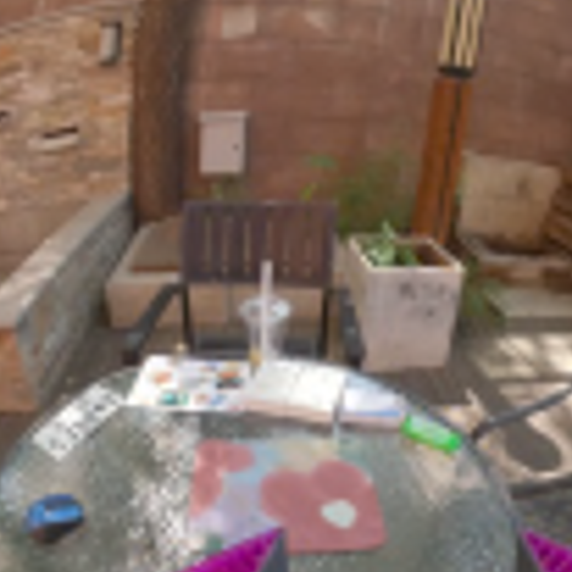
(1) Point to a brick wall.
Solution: (308,74)
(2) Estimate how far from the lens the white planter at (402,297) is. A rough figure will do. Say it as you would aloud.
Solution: one hundred ninety-eight centimetres
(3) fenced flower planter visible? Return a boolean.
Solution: false
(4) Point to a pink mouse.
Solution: not in view
